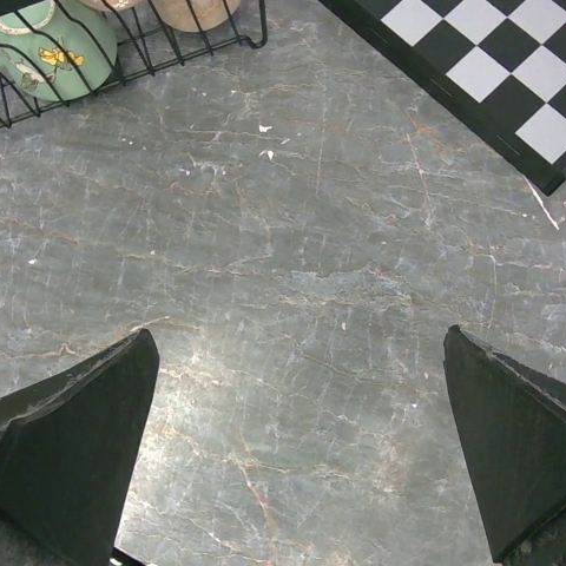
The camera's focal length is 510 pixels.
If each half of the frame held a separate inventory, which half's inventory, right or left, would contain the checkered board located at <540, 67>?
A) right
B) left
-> A
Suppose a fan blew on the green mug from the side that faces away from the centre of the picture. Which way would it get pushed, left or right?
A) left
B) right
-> B
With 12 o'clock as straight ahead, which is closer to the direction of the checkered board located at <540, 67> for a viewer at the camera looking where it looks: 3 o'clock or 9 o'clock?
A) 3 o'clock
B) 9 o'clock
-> A
